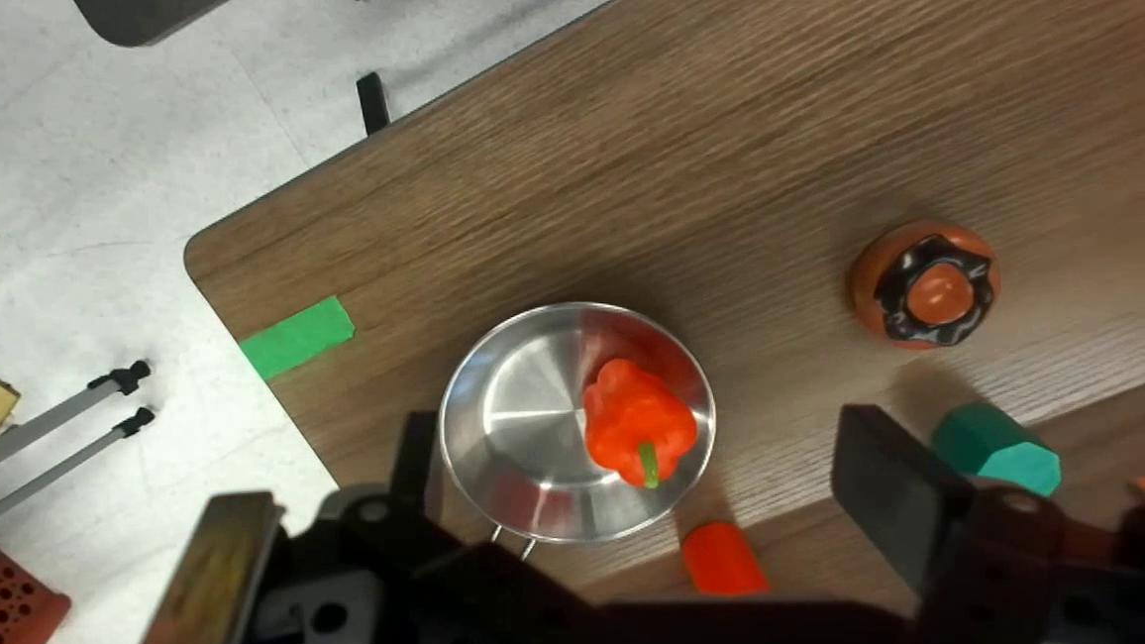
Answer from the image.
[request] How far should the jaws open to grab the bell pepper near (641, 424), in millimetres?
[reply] 57 millimetres
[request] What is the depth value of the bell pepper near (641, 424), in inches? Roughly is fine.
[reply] 13 inches
